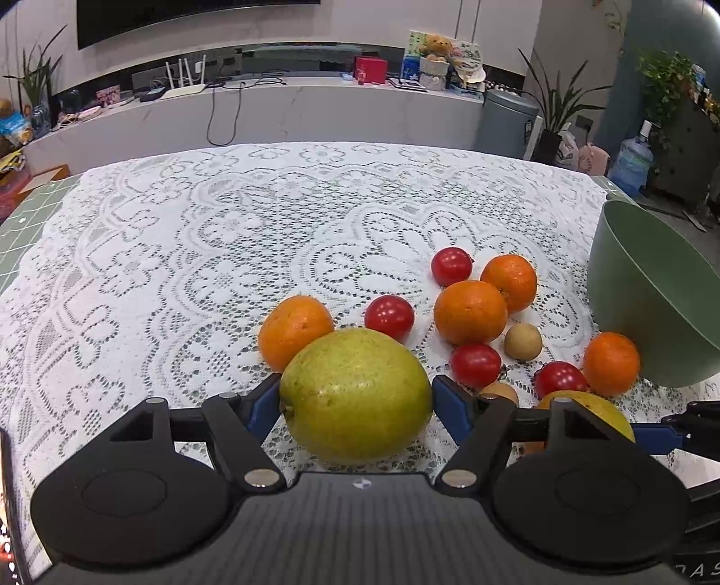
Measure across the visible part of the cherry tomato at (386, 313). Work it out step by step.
Real size ≈ 3.0 cm
Endpoints: (368, 306), (412, 325)
Size in pixels = √((412 - 368)² + (325 - 306)²) = 48 px
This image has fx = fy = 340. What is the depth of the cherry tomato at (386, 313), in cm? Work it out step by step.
Distance from the camera = focal length × real size / size in pixels = 340 × 3.0 / 48 = 21.2 cm
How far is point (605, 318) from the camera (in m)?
0.213
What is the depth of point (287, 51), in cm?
127.1
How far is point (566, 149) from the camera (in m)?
1.587
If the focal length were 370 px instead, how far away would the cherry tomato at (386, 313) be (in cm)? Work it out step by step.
Distance from the camera = focal length × real size / size in pixels = 370 × 3.0 / 48 = 23.1 cm
